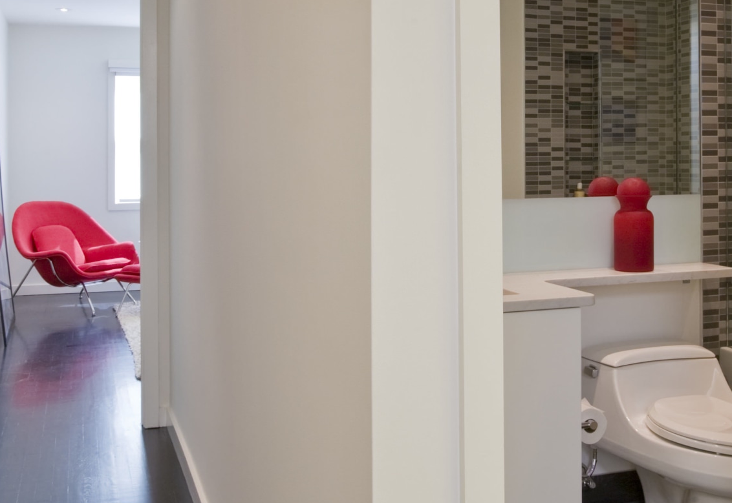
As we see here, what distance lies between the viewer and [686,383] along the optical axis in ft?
9.87

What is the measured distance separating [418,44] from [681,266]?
90.7 inches

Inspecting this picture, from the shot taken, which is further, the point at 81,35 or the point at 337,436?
the point at 81,35

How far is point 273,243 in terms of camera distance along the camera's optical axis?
78.7 inches

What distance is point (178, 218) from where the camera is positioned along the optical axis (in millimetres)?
4060

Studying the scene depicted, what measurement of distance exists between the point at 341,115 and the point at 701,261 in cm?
234

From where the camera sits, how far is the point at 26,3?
25.7 feet

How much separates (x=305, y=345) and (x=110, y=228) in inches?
321

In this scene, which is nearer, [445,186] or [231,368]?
[445,186]

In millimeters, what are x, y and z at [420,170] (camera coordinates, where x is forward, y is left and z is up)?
(1257, -79, 115)

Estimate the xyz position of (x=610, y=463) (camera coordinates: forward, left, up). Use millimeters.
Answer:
(3235, -879, -753)

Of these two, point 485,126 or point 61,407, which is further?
point 61,407

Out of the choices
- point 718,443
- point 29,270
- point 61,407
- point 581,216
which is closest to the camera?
point 718,443

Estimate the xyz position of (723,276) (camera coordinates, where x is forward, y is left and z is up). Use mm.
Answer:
(3158, -1288, -92)

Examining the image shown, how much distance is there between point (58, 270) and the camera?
7.41 metres

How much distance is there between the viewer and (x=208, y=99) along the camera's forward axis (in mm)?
3022

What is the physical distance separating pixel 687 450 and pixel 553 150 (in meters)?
1.11

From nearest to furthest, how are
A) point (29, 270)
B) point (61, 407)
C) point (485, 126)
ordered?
point (485, 126) < point (61, 407) < point (29, 270)

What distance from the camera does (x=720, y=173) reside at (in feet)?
10.7

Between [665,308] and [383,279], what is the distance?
2306 millimetres

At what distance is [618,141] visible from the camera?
3221mm

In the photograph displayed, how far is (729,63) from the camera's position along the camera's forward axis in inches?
124

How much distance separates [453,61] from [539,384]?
155 cm
